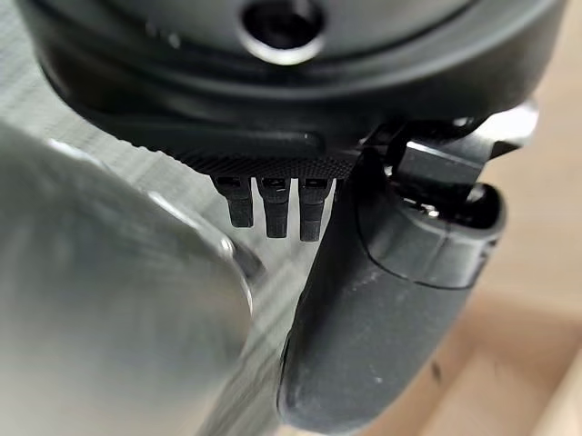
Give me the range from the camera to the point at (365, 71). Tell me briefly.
The depth of the point at (365, 71) is 47mm.

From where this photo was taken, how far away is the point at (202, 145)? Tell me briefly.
The point at (202, 145) sits 60mm from the camera.

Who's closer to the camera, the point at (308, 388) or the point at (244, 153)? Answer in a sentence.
Measured from the camera, the closer of the point at (308, 388) and the point at (244, 153) is the point at (244, 153).

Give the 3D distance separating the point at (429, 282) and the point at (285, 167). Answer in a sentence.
Taking depth into account, the point at (429, 282) and the point at (285, 167) are 46mm apart.

